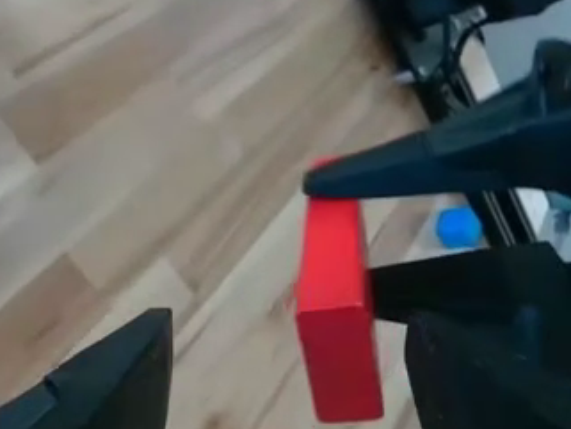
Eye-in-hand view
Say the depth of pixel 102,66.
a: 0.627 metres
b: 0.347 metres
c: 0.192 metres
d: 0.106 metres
b: 0.347 metres
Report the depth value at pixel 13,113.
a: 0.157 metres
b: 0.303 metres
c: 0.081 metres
b: 0.303 metres
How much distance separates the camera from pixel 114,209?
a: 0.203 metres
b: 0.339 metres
b: 0.339 metres
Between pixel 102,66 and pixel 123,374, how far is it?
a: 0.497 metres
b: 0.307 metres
b: 0.307 metres
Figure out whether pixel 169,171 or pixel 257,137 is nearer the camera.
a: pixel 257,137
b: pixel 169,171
b: pixel 169,171
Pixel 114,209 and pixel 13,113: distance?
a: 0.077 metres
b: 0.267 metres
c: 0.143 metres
a: 0.077 metres
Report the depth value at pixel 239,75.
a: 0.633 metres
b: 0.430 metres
b: 0.430 metres
